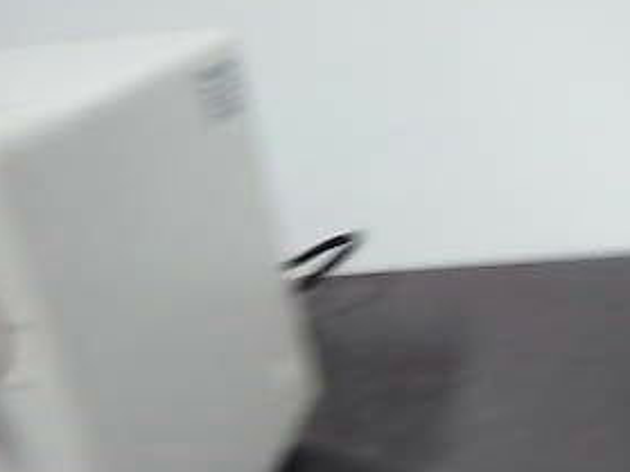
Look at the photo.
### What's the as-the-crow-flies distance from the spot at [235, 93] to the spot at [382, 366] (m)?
approximately 0.229 m

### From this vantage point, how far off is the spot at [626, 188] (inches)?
approximately 27.4 in

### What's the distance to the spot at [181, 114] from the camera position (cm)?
approximately 36.5 cm

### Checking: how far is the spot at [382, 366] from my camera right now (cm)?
approximately 59.0 cm

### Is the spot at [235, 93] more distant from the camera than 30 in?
no

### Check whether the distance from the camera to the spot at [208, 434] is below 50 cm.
yes

